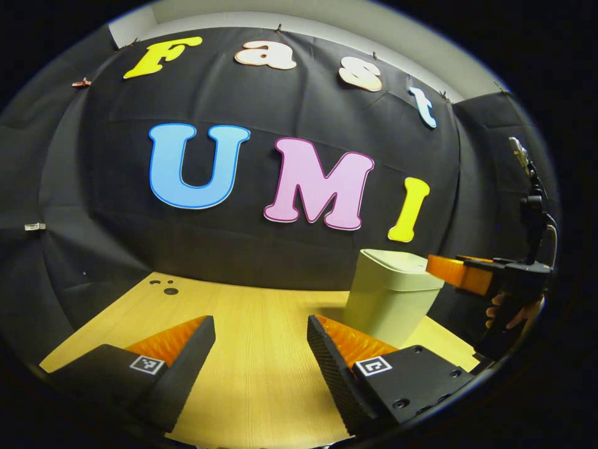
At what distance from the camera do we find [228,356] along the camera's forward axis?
1.184ft

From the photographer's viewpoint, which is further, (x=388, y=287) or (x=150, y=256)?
(x=150, y=256)

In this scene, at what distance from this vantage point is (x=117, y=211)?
52.3 centimetres

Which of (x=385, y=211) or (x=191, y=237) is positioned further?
(x=385, y=211)

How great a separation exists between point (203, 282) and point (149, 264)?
247 millimetres

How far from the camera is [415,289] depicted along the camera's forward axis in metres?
0.34

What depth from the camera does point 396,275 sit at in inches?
13.64

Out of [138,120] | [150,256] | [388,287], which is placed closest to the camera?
[388,287]

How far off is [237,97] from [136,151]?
418mm

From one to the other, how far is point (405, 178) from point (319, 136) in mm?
414

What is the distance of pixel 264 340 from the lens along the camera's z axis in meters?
0.46

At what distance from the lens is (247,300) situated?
67.2cm

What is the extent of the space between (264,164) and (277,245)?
1.031 feet

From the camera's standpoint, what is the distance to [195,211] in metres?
0.61

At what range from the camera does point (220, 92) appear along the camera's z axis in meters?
0.53

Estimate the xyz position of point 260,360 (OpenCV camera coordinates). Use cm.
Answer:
(-7.5, 36.6, 37.0)

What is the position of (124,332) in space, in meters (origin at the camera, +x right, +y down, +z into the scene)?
(-0.434, 0.321, 0.297)

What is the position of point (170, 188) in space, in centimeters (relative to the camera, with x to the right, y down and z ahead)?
(-41.3, -13.9, 55.8)

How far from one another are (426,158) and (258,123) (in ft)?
2.50

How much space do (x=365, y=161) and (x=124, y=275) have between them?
3.600ft

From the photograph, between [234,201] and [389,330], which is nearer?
[389,330]

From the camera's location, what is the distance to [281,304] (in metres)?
0.68

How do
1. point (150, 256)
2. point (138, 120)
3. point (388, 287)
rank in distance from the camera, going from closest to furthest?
point (388, 287), point (138, 120), point (150, 256)
